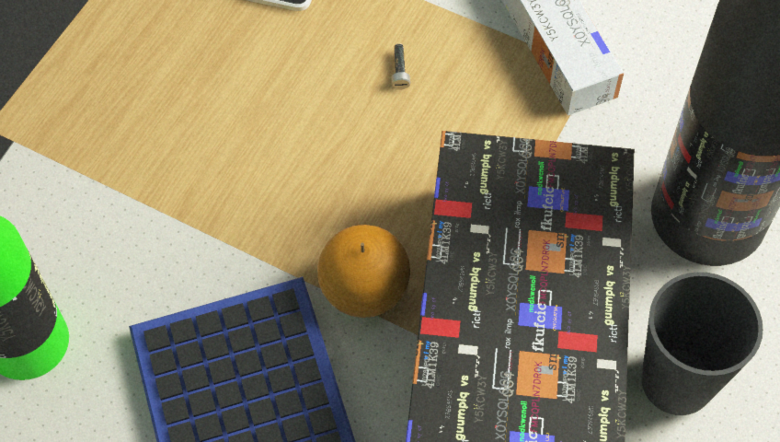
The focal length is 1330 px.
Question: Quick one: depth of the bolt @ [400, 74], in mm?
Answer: 1056 millimeters

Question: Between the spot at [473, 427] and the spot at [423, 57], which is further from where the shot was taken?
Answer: the spot at [423, 57]

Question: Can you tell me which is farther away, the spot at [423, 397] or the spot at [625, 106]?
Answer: the spot at [625, 106]

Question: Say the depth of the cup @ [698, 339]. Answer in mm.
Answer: 934 millimeters

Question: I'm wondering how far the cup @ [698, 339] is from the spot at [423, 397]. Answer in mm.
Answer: 214 millimeters

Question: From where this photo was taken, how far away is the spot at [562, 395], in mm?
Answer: 851 millimeters

